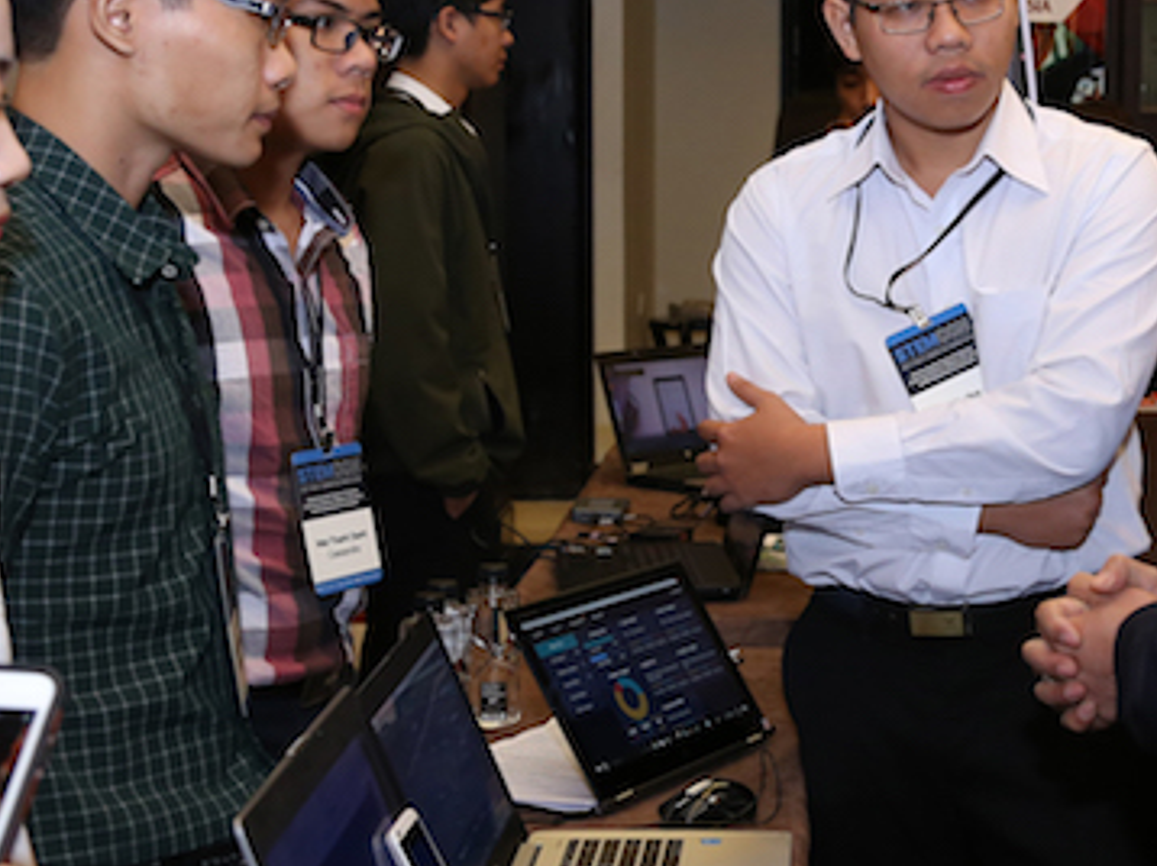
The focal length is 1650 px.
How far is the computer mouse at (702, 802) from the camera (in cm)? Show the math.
Edge pixels: (659, 807), (758, 807)
True span ≈ 11.9 cm
Apparent span = 758 - 659 = 99 px
Distance from the camera = focal length · true span / apparent span = 1650 · 11.9 / 99 = 198.3 cm
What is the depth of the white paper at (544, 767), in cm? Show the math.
Edge pixels: (529, 728), (572, 815)
True span ≈ 12.3 cm
Apparent span = √((572 - 529)² + (815 - 728)²) = 97 px
Distance from the camera = focal length · true span / apparent span = 1650 · 12.3 / 97 = 209.2 cm
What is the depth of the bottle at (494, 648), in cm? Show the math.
Edge pixels: (493, 564), (499, 733)
True span ≈ 24.3 cm
Apparent span = √((499 - 493)² + (733 - 564)²) = 169 px
Distance from the camera = focal length · true span / apparent span = 1650 · 24.3 / 169 = 237.2 cm
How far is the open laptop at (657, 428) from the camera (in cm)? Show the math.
Edge pixels: (653, 351), (653, 487)
True span ≈ 33.0 cm
Apparent span = 487 - 351 = 136 px
Distance from the camera = focal length · true span / apparent span = 1650 · 33.0 / 136 = 400.4 cm
